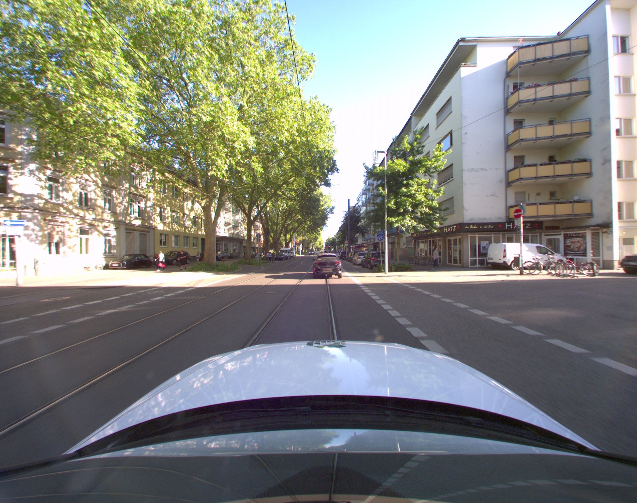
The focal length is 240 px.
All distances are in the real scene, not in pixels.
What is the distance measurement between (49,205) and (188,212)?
19.0m

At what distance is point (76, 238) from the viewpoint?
67.3ft

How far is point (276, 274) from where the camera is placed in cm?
1653

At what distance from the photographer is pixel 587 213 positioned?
53.2ft

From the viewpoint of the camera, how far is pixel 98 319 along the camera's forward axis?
5990 mm

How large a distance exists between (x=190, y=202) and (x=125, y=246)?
1406 cm

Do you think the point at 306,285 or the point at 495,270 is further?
the point at 495,270

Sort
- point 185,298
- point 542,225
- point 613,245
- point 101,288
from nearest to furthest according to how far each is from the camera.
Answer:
point 185,298 → point 101,288 → point 613,245 → point 542,225

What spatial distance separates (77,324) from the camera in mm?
5662

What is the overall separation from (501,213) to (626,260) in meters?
6.92

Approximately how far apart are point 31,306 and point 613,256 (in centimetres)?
2911

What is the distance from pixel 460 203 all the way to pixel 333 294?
50.1ft

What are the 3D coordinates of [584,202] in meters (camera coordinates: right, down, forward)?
(17.72, -3.18, 16.18)

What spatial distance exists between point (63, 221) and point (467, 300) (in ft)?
93.7

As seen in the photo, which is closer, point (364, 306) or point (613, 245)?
point (364, 306)

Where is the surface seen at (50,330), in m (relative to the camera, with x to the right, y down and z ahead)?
(-5.96, 1.74, 5.23)

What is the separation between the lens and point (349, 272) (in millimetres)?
17926

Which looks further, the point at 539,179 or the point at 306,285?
the point at 539,179

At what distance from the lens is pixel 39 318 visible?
6244 mm

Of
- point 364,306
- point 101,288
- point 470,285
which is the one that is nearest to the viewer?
point 364,306

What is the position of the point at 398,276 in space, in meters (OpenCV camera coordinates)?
(4.70, 1.59, 14.72)

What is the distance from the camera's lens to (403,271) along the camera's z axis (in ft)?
56.0

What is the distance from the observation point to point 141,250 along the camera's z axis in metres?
28.0
